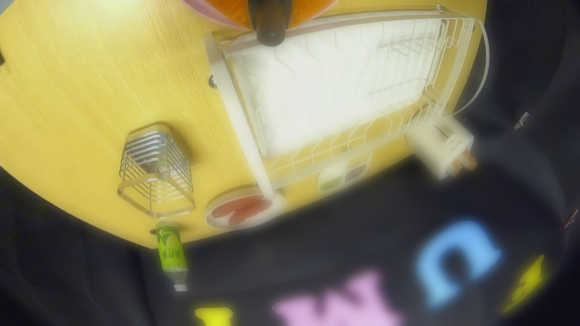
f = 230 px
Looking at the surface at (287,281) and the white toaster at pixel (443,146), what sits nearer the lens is the white toaster at pixel (443,146).
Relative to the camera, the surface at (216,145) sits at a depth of 33.0 centimeters.
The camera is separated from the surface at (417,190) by 69.1 centimeters.
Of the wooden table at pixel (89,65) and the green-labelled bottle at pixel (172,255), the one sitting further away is the green-labelled bottle.
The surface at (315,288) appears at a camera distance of 61.8 centimeters.
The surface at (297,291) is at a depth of 62.2 centimeters.
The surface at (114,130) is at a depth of 23.0 centimeters.
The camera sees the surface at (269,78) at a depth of 25.7 centimeters.
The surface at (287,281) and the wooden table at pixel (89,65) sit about 76.2 centimeters from each other.
